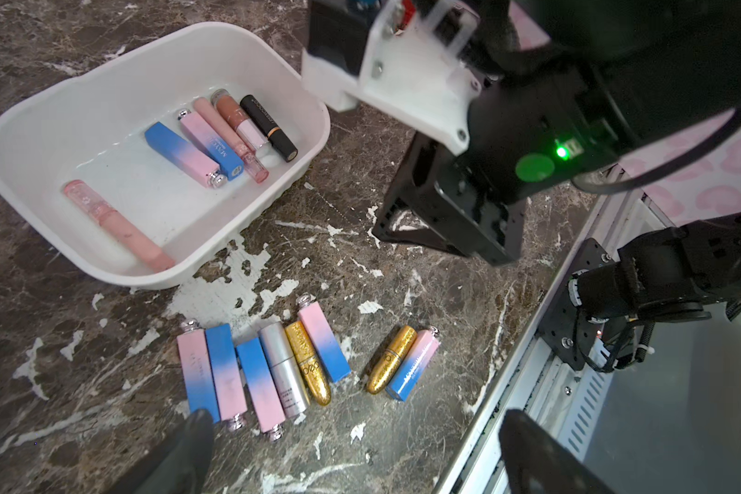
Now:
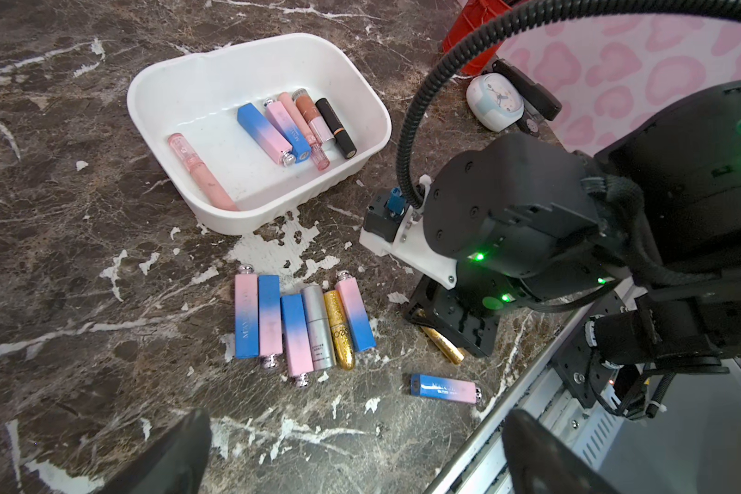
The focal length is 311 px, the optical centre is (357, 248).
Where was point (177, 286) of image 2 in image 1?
[112, 363]
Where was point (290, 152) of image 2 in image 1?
[218, 172]
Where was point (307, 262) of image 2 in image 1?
[261, 294]
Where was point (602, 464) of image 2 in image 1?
[597, 422]
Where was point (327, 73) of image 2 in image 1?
[246, 65]
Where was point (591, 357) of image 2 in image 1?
[577, 317]
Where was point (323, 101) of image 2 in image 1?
[249, 99]
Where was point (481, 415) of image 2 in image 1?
[474, 408]
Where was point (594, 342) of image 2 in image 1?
[578, 301]
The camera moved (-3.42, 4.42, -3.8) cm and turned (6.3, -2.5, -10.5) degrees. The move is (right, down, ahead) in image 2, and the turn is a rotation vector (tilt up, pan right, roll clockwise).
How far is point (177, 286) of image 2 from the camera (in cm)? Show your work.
Same point in image 1: (112, 363)
Lens distortion: small
Without the rotation = (112, 363) rotated by (-6.3, 2.5, 10.5) degrees = (105, 352)
Disparity in x = 105 − 177 = -72 px
Pixels from centre = 105 − 357 = -252 px
Depth = (focal length × move right − pixels from centre × move ahead) / disparity = (311 × (-3.42) − (-252) × (-3.8)) / (-72) = (-1063.62 − 957.6) / (-72) = -2021.22 / (-72) = 28.1 cm
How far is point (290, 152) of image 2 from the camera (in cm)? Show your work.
Same point in image 1: (218, 172)
Lens distortion: small
Without the rotation = (218, 172) rotated by (-6.3, 2.5, 10.5) degrees = (249, 187)
Disparity in x = 249 − 290 = -41 px
Pixels from centre = 249 − 357 = -108 px
Depth = (focal length × move right − pixels from centre × move ahead) / disparity = (311 × (-3.42) − (-108) × (-3.8)) / (-41) = (-1063.62 − 410.4) / (-41) = -1474.02 / (-41) = 36.0 cm
